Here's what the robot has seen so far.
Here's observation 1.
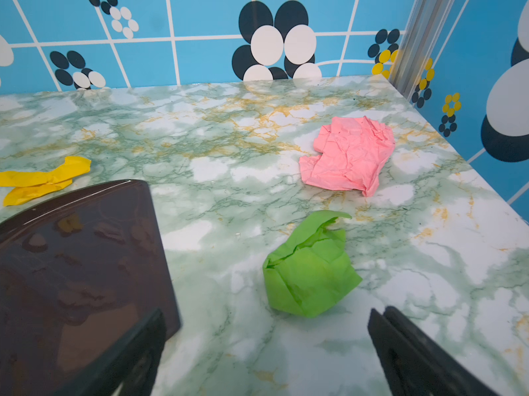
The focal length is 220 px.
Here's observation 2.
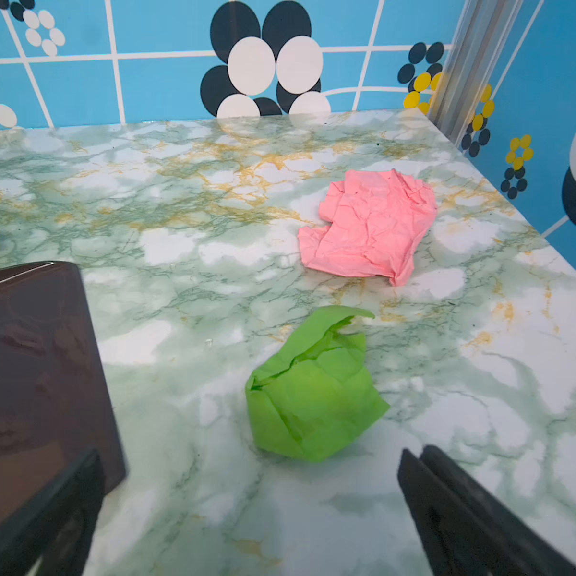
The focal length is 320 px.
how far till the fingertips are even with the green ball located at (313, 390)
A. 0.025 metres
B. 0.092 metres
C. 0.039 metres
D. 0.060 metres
D.
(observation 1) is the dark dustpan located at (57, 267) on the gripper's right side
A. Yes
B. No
B.
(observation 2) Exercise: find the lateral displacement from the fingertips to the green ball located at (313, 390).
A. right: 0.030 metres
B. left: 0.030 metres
A.
